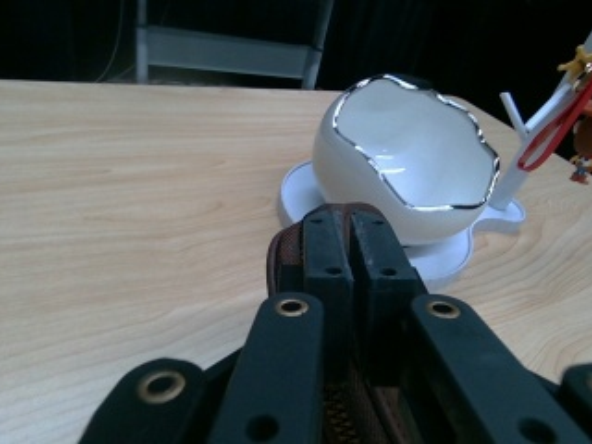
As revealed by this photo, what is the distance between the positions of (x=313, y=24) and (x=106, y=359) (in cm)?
193.3

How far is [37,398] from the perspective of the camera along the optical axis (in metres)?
0.18

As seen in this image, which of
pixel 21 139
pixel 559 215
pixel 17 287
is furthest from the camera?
pixel 559 215

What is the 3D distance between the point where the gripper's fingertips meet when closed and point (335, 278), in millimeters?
34

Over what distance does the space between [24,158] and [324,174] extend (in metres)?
0.24

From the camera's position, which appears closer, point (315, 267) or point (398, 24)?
point (315, 267)

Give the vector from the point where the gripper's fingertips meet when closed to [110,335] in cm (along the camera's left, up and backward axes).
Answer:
(11.1, -5.3, -10.1)

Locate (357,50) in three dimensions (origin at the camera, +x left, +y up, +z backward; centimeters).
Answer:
(-30.7, 84.6, -197.4)

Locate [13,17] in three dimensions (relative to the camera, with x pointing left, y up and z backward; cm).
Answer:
(95.5, 69.3, -136.8)

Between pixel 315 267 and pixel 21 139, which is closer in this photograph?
pixel 315 267

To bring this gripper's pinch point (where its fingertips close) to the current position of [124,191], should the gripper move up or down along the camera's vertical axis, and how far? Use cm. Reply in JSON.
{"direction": "up", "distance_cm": 3.1}

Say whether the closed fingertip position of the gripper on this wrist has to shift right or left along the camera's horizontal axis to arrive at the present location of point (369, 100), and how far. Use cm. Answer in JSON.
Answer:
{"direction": "right", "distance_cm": 4.3}

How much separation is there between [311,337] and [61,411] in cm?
17.2

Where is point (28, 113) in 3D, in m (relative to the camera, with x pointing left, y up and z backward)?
(0.243, 0.098, -0.367)

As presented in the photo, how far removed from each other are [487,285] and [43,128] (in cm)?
40.0

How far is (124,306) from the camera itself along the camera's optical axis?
231 mm

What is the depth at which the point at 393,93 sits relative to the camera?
11.82 inches

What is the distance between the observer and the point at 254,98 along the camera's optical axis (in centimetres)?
51.3

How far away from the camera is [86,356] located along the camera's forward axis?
0.665 feet

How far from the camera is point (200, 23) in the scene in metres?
1.67

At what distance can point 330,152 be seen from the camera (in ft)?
0.88

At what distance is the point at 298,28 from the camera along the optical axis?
6.046ft

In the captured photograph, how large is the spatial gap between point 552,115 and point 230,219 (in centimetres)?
27.2

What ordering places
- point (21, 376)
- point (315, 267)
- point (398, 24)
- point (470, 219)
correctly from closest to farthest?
point (315, 267), point (21, 376), point (470, 219), point (398, 24)

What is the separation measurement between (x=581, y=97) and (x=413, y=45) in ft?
5.70

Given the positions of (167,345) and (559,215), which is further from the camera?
(559,215)

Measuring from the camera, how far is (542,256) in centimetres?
37.1
